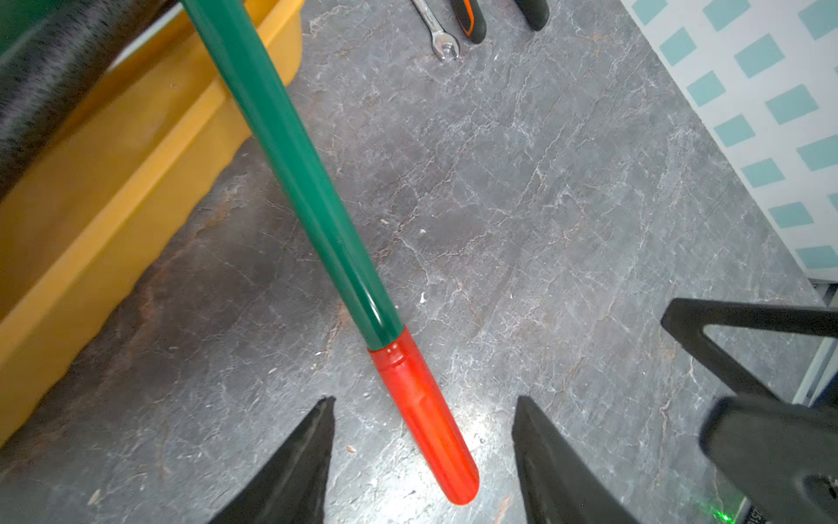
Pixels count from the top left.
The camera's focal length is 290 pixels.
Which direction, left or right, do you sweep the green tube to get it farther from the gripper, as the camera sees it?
left
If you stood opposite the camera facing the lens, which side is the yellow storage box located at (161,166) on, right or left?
right
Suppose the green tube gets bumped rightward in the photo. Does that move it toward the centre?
yes
